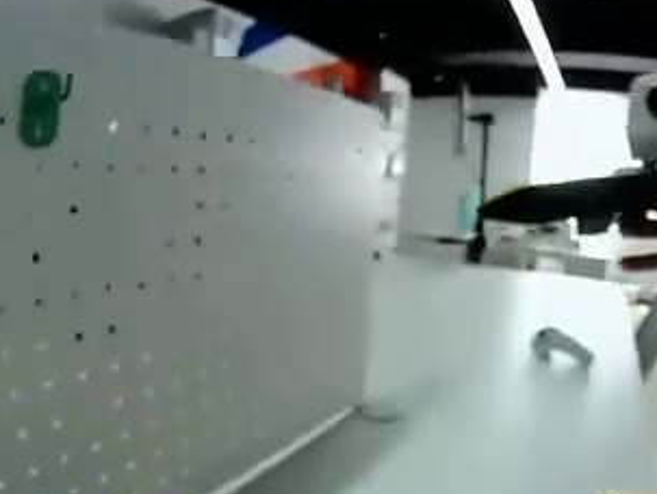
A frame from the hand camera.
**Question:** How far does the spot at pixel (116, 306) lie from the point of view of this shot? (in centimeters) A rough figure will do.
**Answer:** 28 centimeters

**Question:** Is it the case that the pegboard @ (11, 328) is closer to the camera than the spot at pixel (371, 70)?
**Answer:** Yes

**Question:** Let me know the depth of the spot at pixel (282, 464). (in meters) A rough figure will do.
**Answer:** 0.43 meters

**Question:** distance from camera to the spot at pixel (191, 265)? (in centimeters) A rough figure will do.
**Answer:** 33 centimeters

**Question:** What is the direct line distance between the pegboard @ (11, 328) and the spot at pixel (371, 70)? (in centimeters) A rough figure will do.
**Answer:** 506 centimeters

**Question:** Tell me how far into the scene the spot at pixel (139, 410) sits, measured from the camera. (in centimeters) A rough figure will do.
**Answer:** 29 centimeters

